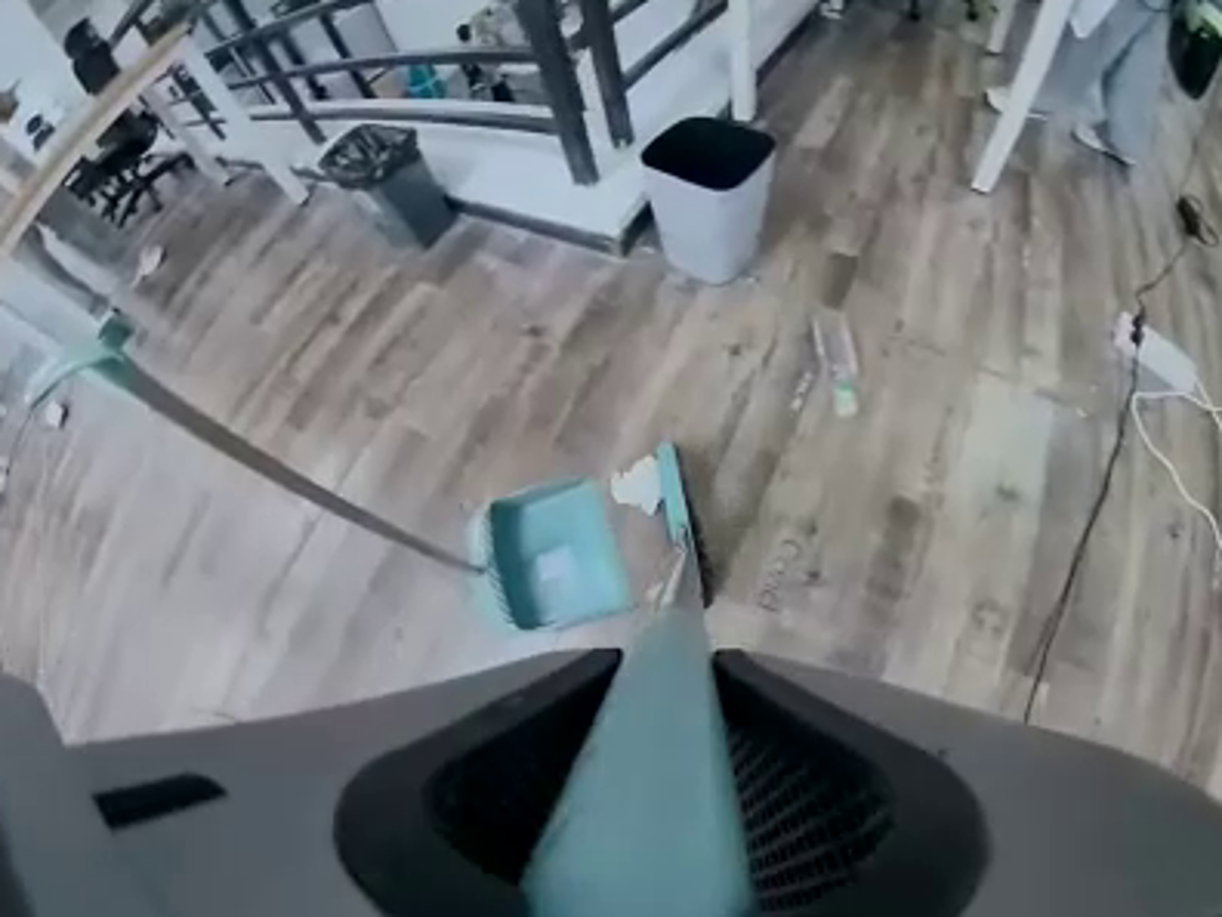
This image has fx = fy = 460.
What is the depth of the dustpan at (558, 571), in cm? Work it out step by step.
Real size ~ 24.6 cm
Endpoints: (536, 489), (572, 624)
Size in pixels = sqrt((572 - 536)**2 + (624 - 489)**2) = 140 px
Distance from the camera = focal length * real size / size in pixels = 460 * 24.6 / 140 = 80.8 cm
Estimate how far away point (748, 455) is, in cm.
83.3
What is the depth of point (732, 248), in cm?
90.4
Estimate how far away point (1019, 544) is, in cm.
71.0
